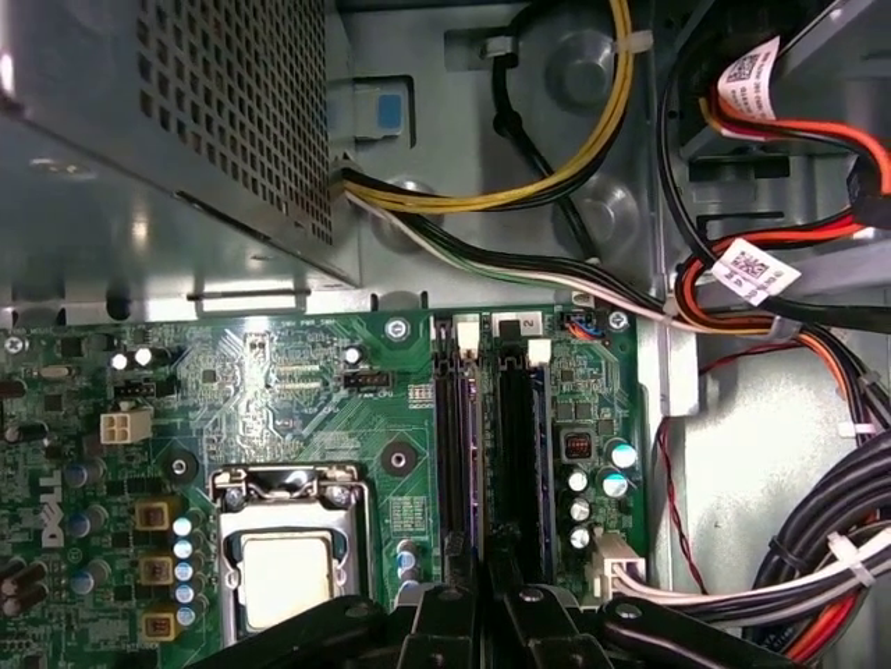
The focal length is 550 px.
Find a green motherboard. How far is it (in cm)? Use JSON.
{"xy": [277, 377], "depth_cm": 18.6}
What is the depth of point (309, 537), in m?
0.18
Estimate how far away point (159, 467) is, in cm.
18.7
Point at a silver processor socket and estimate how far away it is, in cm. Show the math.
Location: (287, 577)
Endpoints: (217, 556), (367, 544)
Size in the image = sqrt((367 - 217)**2 + (556 - 544)**2) = 150 px
True size ~ 4.9 cm
Depth = focal length * true size / size in the image = 550 * 4.9 / 150 = 18.0 cm
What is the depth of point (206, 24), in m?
0.08
